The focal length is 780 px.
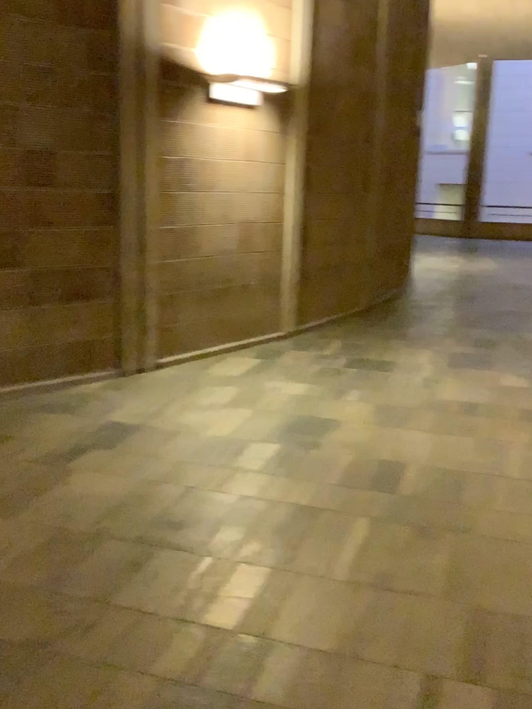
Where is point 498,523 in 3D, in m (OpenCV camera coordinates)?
(1.02, 0.74, 3.47)

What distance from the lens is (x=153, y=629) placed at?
2.54m

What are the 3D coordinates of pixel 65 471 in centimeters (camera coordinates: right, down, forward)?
(-100, 59, 388)

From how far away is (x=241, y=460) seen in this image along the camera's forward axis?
4124 mm

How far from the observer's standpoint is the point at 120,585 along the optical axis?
281cm

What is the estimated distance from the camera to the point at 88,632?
8.21 ft

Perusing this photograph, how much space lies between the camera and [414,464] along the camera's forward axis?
4150 mm

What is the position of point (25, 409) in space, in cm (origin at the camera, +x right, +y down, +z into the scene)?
(-151, 35, 487)

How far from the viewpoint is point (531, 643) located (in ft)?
8.35

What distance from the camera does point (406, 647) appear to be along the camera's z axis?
250 centimetres

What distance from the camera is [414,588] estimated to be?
2.86m

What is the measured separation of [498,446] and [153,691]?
2.84m

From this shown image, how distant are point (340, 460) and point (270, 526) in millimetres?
923

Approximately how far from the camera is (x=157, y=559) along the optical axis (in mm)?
3012
